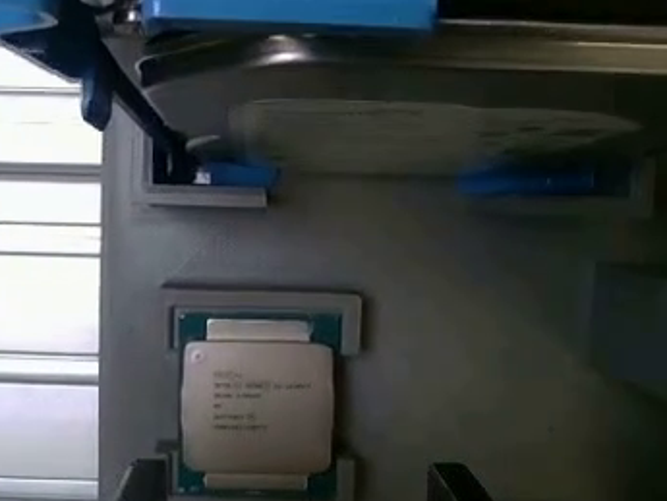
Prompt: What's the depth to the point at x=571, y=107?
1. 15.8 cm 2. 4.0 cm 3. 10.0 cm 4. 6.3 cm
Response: 3.

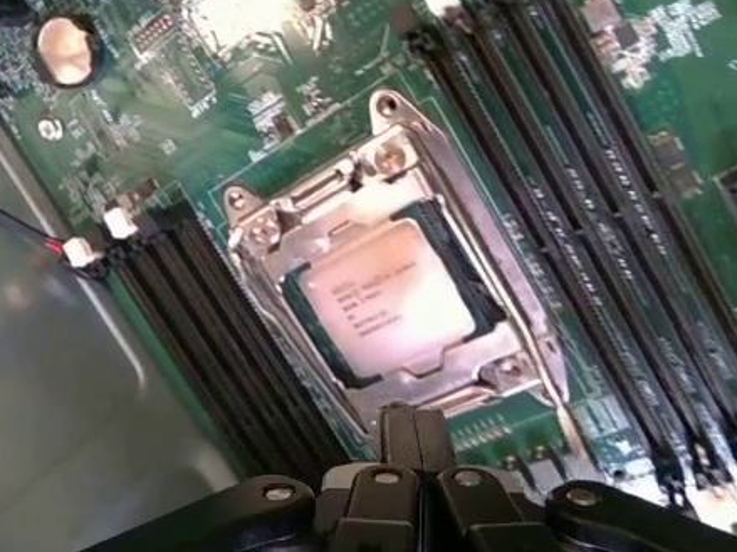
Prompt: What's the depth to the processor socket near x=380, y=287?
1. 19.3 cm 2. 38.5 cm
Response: 1.

